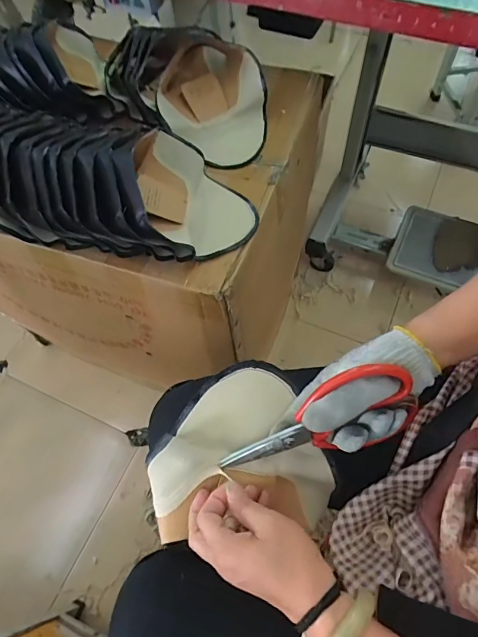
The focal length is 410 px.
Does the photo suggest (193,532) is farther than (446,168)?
No

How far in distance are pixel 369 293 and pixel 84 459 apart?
91.2 cm

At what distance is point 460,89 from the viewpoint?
1570 millimetres

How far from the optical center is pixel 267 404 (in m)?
0.396

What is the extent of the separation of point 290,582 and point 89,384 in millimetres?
961

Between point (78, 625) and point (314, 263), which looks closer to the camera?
point (78, 625)

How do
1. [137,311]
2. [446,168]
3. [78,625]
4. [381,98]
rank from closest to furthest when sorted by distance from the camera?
[137,311] < [78,625] < [446,168] < [381,98]

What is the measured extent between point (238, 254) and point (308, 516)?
1.081 ft

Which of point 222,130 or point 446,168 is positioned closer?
point 222,130

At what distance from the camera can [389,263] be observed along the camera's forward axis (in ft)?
3.776

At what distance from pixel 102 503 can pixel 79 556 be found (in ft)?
0.390

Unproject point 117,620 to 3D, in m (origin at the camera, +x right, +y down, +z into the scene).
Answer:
(-0.101, 0.252, 0.340)

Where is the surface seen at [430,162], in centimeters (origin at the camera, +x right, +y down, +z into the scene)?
(56.4, -46.1, 120.0)

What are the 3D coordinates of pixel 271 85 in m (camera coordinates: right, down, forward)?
(0.053, -0.375, 0.656)

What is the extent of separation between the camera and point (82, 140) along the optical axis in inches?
20.32

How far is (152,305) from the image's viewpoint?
2.022 feet

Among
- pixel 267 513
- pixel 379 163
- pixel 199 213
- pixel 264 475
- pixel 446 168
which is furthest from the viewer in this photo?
pixel 379 163

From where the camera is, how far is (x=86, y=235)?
510 mm

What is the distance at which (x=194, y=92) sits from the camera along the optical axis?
2.174 feet

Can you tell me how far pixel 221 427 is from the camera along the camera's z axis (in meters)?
0.393

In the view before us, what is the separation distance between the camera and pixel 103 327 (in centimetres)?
75.2

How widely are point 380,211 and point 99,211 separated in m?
1.140

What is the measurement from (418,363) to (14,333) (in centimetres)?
118.9
